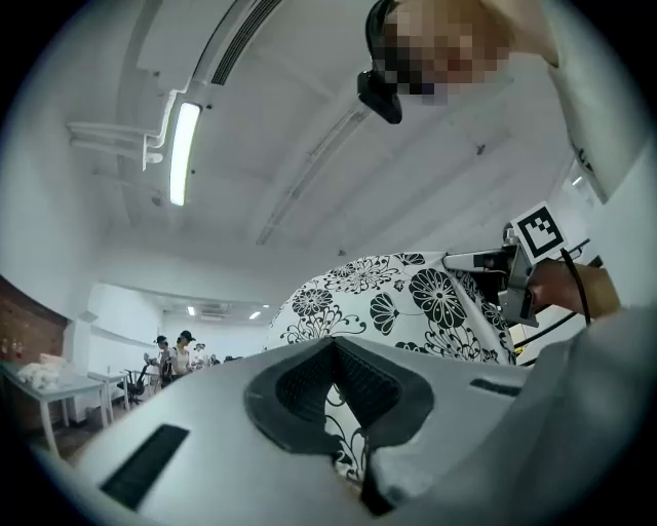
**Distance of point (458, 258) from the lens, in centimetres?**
The camera is 21.3 cm from point (458, 258).

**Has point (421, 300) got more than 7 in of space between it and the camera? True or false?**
true

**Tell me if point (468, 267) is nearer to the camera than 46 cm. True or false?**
true

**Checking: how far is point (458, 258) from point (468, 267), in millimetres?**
I get 23 mm.

